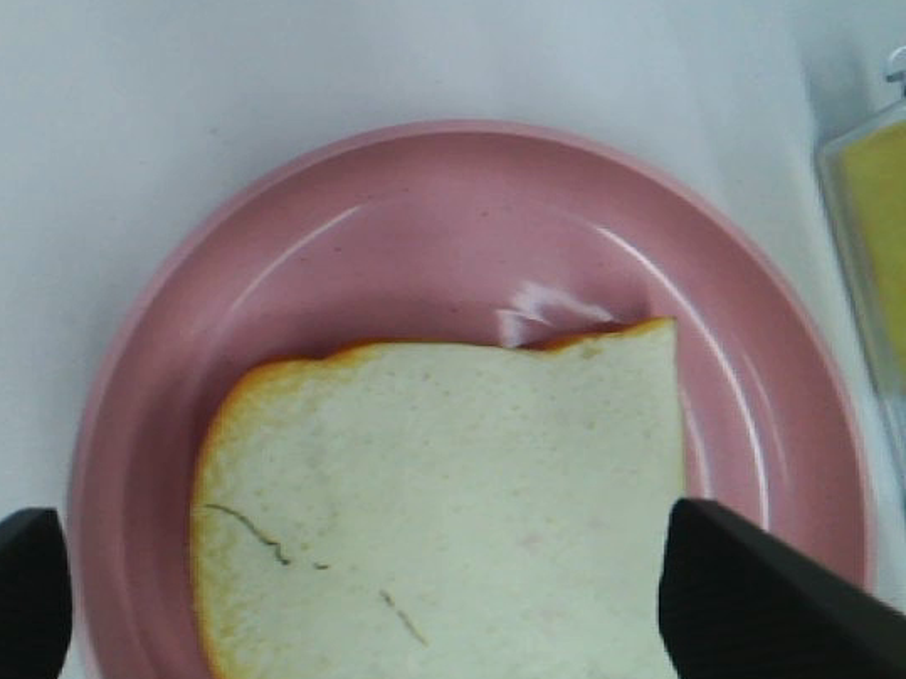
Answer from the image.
end effector centering move for the pink plate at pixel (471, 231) = 1.3in to the right, then 0.8in up
approach-axis distance from the fingertips to the pink plate = 5.1in
